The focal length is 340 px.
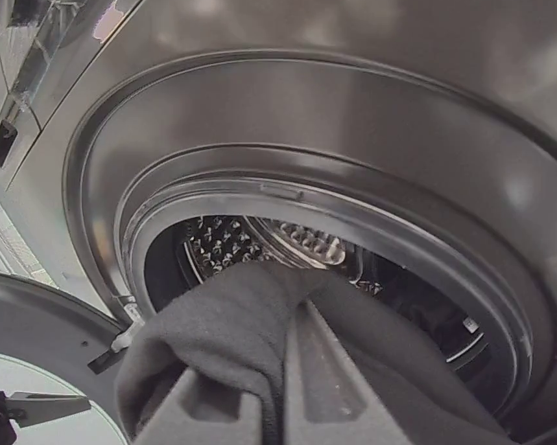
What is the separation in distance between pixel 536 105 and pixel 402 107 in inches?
1.96

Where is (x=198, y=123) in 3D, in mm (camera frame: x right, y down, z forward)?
(-42, -50, 167)

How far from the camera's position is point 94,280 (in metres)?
0.36

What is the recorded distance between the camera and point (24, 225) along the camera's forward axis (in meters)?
0.38

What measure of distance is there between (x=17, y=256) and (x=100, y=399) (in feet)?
11.34

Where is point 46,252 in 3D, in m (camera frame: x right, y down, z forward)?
(-0.292, 0.055, 0.389)

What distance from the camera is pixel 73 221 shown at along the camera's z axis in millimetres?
297

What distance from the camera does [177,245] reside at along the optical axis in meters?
0.34

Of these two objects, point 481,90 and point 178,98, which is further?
point 178,98

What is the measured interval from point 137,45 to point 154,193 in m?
0.10

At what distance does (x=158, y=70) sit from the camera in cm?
14.9

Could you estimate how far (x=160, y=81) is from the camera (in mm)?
154

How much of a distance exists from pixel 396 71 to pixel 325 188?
67mm

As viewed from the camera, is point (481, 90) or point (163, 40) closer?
point (481, 90)

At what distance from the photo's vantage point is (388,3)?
3.69 inches

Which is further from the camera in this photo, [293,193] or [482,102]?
[293,193]

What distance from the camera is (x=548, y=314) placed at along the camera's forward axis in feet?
0.52
